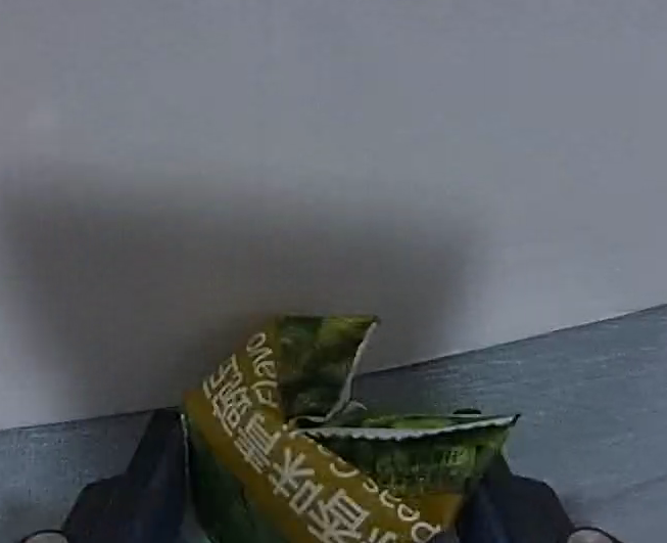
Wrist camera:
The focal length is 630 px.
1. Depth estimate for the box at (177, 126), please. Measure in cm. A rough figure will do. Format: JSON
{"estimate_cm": 8}
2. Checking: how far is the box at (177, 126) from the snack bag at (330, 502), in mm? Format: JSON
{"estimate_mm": 62}
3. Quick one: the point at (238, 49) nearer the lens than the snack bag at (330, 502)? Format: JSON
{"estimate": true}
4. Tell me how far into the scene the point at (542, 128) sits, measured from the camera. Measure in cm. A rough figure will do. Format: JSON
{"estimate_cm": 10}
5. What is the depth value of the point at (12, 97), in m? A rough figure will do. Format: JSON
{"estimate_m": 0.07}
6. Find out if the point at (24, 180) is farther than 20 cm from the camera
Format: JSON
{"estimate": false}
